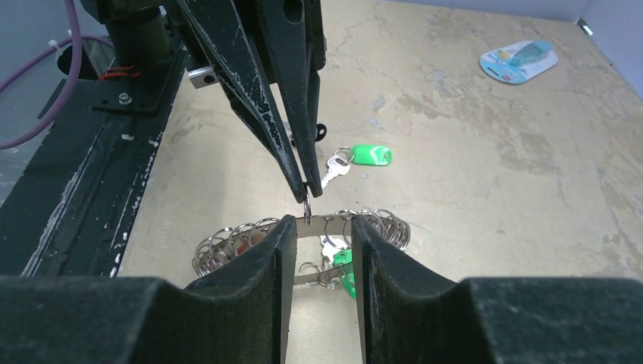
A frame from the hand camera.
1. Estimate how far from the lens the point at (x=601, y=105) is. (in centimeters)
50.1 cm
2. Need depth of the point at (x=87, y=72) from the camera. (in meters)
0.395 m
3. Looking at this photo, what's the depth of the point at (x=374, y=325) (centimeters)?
7.7 cm
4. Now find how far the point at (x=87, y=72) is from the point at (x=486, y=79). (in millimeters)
546 mm
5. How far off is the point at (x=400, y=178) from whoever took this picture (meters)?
0.370 m
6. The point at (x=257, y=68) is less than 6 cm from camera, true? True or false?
False
